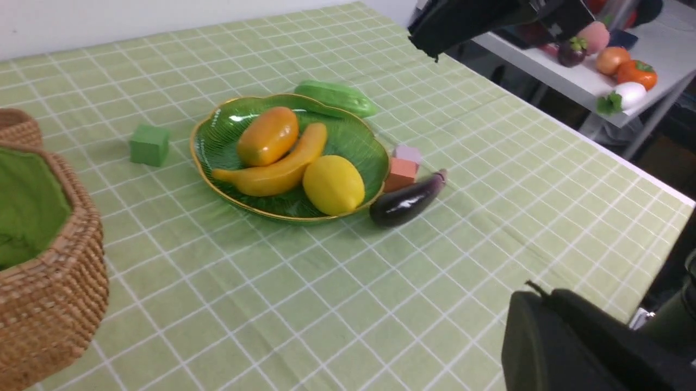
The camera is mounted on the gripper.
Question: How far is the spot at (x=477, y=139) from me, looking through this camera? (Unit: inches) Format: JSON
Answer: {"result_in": 31.6}

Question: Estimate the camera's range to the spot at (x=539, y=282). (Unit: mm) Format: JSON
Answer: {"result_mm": 604}

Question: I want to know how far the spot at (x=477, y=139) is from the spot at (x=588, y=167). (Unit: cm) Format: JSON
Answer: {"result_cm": 20.0}

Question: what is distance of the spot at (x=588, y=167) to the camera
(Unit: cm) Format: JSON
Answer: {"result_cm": 83.1}

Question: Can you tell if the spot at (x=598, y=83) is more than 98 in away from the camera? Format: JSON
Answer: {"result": false}

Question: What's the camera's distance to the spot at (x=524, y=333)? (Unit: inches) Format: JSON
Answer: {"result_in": 4.0}

